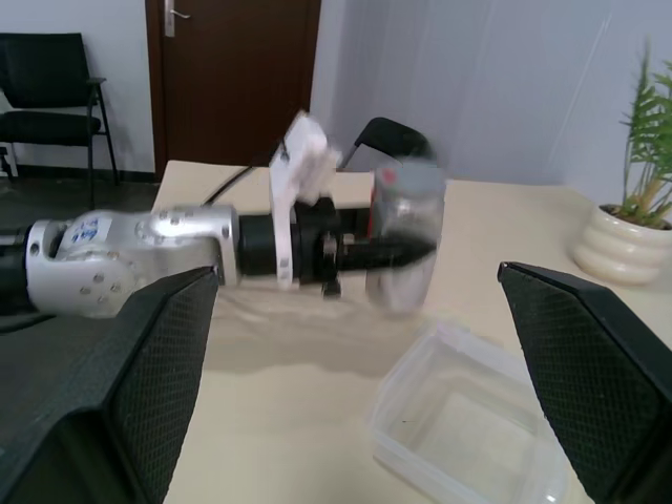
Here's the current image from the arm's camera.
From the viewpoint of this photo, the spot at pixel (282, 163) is 25.6 centimeters away.
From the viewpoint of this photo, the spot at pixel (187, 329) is 8.1 centimeters away.
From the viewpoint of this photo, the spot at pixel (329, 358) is 33.2 centimeters away.
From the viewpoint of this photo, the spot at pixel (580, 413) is 7.3 centimeters away.
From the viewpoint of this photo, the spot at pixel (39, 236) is 24.6 centimeters away.
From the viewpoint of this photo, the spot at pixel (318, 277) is 27.2 centimeters away.
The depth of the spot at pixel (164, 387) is 7.0 centimeters.
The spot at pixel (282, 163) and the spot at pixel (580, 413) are 21.3 centimeters apart.
